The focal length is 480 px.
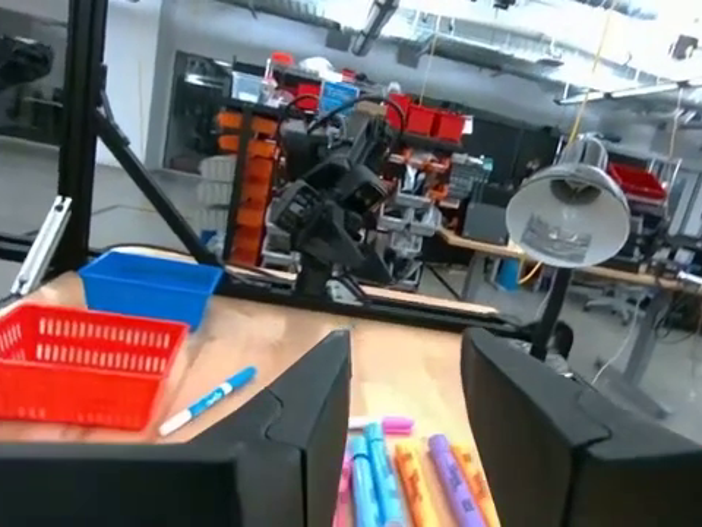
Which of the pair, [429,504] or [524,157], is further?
[524,157]

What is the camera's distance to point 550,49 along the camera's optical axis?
4621mm

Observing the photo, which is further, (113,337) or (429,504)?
(113,337)

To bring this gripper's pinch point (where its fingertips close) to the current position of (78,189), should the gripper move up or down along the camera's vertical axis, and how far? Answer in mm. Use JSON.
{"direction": "up", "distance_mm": 123}

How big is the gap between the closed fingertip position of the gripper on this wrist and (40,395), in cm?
36.0

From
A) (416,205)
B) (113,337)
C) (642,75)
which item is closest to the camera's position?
(113,337)

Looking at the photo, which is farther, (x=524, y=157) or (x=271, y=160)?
(x=524, y=157)

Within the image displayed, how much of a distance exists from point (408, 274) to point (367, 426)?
79.06 inches

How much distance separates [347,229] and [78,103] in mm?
407

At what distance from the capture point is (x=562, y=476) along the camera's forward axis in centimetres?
6.2

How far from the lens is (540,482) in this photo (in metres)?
0.068

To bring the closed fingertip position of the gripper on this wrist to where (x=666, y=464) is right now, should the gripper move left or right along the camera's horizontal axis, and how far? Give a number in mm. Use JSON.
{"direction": "right", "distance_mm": 18}

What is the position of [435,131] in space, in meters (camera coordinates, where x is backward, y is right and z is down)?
(-2.270, 0.406, -0.638)

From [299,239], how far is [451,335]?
341mm

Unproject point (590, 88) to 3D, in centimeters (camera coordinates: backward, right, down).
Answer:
(-465.0, 238.6, -174.4)

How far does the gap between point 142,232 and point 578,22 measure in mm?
4280

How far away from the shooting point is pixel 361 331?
694mm

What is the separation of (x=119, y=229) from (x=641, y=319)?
3.653 metres

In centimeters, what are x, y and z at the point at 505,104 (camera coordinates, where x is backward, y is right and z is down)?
(-480.3, 158.2, -162.6)

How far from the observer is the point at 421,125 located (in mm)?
2260

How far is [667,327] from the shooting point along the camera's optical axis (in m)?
2.824

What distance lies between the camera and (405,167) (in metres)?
2.270

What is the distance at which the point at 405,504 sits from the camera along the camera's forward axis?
0.365 meters

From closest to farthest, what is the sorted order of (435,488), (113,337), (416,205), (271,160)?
(435,488) → (113,337) → (416,205) → (271,160)

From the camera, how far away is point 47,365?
348mm

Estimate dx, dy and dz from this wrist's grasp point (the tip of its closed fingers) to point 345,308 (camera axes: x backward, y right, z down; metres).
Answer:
(-0.634, -0.020, 0.051)

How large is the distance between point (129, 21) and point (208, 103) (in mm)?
1070
